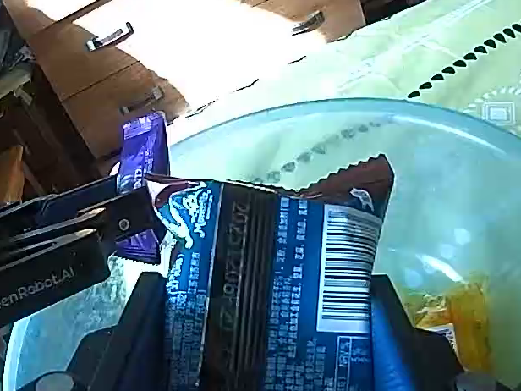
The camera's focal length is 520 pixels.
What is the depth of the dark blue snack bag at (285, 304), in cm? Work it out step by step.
True span ~ 4.2 cm
Edge pixels: (166, 310), (368, 301)
Apparent span = sqrt((368 - 166)**2 + (310 - 301)**2) = 202 px
Distance = focal length * true span / apparent span = 520 * 4.2 / 202 = 10.8 cm
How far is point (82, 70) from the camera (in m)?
1.086
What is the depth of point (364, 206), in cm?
11.7
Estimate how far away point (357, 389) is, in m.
0.098
